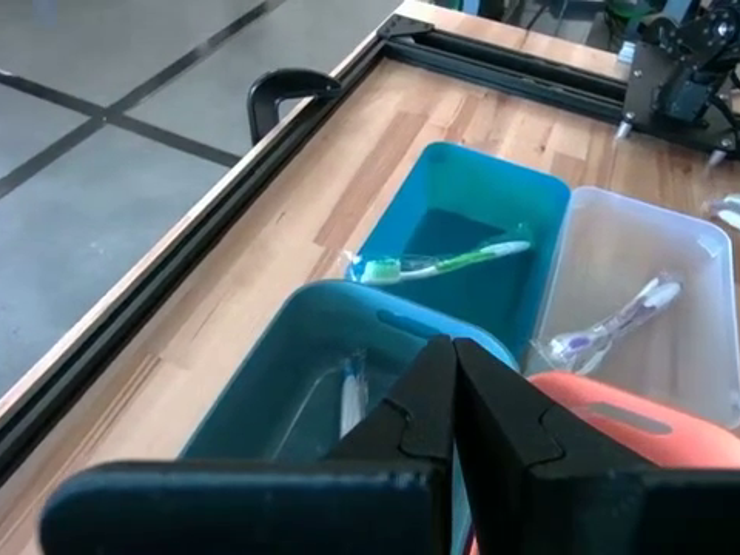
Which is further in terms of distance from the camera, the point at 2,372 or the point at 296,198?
the point at 2,372

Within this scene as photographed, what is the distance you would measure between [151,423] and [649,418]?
1.002ft

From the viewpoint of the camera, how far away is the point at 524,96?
0.602 metres

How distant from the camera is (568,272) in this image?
16.85 inches

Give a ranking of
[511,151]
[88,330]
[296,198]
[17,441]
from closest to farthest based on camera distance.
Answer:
[17,441] → [88,330] → [296,198] → [511,151]

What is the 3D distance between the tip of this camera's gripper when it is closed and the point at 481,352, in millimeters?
14

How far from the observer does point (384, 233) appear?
396 mm

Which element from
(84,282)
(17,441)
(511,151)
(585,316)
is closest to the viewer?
(17,441)

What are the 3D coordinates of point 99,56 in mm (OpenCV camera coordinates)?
(-1170, -961, 2244)

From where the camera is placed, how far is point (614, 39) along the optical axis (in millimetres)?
2255

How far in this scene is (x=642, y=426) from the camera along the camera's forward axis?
0.900 ft

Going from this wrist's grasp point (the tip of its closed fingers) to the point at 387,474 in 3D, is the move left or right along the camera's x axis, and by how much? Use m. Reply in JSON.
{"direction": "left", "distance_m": 0.017}

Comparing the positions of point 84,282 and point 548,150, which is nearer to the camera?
point 548,150

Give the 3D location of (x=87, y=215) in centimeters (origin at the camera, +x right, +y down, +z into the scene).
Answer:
(-87.9, -19.5, 161.6)

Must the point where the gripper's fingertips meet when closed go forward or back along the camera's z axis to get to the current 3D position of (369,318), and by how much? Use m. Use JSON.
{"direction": "forward", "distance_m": 0.212}

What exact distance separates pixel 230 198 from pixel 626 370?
0.355 metres

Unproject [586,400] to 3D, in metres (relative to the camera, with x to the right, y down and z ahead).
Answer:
(0.124, 0.070, 0.276)

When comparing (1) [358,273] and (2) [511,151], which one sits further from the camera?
(2) [511,151]

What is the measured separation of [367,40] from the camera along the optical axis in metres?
0.632

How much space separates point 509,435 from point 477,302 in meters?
0.340

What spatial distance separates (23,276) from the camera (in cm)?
144.8

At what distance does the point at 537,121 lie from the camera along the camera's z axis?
574 mm

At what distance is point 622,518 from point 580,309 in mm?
398

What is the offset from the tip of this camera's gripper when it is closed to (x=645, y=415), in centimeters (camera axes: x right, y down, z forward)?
(13.8, 5.8, 16.1)

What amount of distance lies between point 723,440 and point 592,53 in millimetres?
591

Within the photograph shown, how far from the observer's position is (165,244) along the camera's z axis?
0.410m

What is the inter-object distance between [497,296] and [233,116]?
183.4 cm
